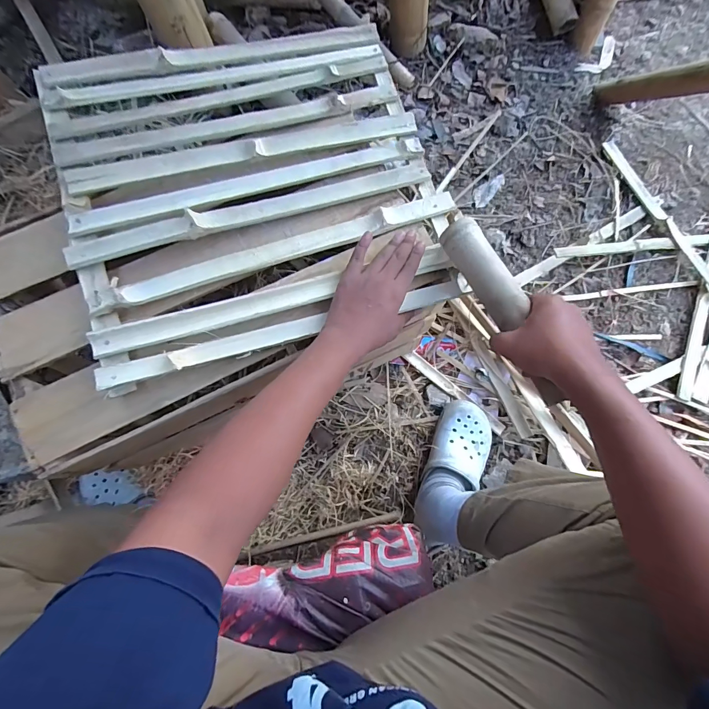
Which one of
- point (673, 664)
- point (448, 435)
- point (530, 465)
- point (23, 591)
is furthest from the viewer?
point (448, 435)

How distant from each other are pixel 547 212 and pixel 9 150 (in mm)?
1333

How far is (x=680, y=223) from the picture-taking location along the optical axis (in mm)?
894

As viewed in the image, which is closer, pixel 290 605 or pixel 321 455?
pixel 290 605

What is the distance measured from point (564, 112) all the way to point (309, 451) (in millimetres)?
1073

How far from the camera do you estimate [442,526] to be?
639mm

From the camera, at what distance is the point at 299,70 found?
565 mm

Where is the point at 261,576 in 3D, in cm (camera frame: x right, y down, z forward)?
(-12.6, 30.1, 49.7)

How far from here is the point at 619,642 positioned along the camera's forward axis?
30.0 centimetres

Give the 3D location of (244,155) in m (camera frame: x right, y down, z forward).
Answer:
(-0.155, -0.280, 0.517)

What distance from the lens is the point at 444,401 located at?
0.79m

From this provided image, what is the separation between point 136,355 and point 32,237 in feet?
0.85

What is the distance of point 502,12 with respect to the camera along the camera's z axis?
1.03 m

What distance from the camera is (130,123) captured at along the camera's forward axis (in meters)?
0.53

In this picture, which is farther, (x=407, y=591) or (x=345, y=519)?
(x=345, y=519)

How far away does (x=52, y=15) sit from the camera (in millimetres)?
1051

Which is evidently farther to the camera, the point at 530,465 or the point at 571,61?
the point at 571,61

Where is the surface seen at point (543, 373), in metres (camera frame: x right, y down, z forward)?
(0.186, 0.019, 0.361)

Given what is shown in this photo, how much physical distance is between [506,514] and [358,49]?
0.73 meters

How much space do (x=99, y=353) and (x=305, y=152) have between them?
39.4cm

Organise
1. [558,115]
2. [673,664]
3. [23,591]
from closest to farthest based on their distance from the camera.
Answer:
[673,664]
[23,591]
[558,115]

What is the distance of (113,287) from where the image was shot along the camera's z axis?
460 millimetres

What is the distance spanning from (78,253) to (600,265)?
100.7cm
